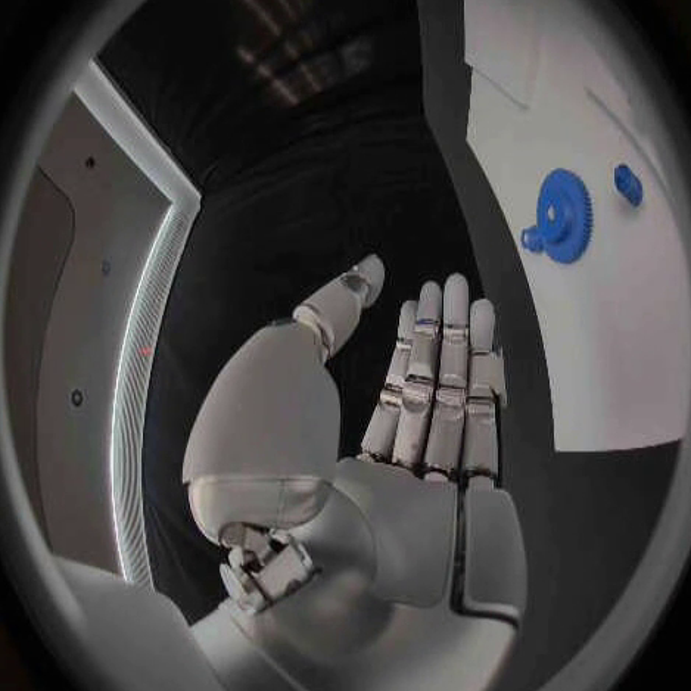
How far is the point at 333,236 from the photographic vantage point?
2.461ft

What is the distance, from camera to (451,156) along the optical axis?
33.9cm

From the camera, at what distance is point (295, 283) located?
755mm

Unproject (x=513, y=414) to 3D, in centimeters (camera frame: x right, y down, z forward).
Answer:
(23.0, 7.7, 20.9)

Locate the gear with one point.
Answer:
(560, 215)

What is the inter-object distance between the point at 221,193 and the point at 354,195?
1.07m

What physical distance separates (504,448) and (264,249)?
1.00 metres

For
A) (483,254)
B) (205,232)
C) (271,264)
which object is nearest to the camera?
(483,254)

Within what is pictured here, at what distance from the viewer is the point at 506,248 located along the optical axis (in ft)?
0.68

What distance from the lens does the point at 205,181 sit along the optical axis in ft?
3.71

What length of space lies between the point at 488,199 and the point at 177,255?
1.74 metres

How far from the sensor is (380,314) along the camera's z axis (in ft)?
2.06

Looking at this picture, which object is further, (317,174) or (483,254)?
(317,174)

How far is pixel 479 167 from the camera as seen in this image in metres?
0.23

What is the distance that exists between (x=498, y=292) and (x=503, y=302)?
0.057ft

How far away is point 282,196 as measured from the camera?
2.956 ft

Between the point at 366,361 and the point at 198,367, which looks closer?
the point at 366,361

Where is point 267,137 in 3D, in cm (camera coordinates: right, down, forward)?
(-51.8, -108.7, 97.8)
